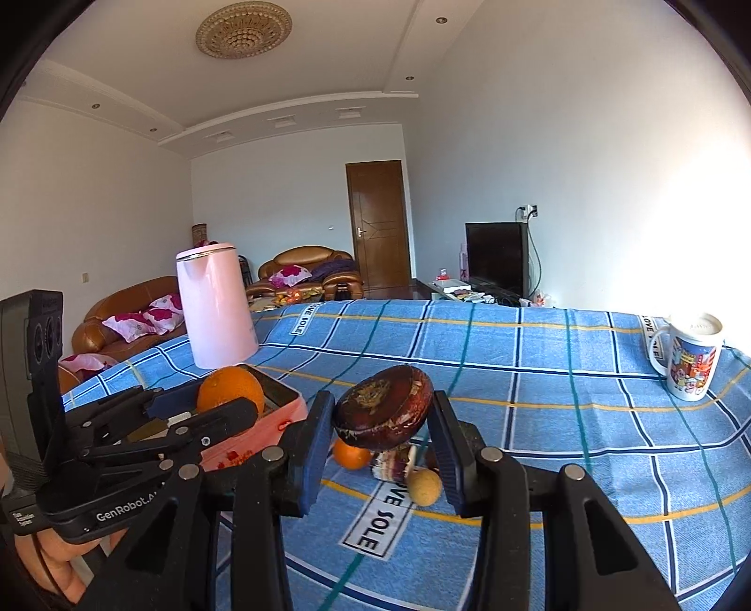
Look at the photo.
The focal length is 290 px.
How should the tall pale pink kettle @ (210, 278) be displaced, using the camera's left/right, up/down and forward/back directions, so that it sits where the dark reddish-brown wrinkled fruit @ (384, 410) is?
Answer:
Right: 285 millimeters, down: 106 millimeters, back: 320 millimeters.
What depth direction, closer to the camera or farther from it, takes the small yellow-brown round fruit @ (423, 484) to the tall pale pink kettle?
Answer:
Farther.
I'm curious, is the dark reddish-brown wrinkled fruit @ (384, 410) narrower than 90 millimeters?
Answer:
Yes.
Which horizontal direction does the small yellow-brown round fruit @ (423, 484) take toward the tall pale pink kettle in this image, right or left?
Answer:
Left.
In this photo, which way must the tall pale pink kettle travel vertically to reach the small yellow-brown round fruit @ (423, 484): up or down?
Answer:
Down.
